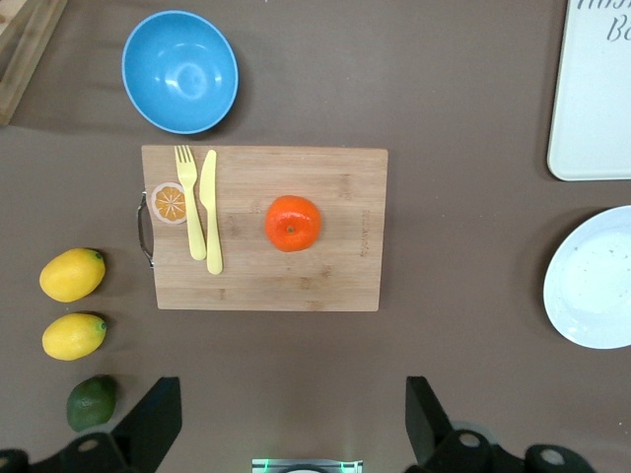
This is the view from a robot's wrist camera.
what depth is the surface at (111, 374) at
About 60.5 centimetres.

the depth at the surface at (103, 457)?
About 9.8 centimetres.

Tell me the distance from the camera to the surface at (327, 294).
About 56.5 centimetres.

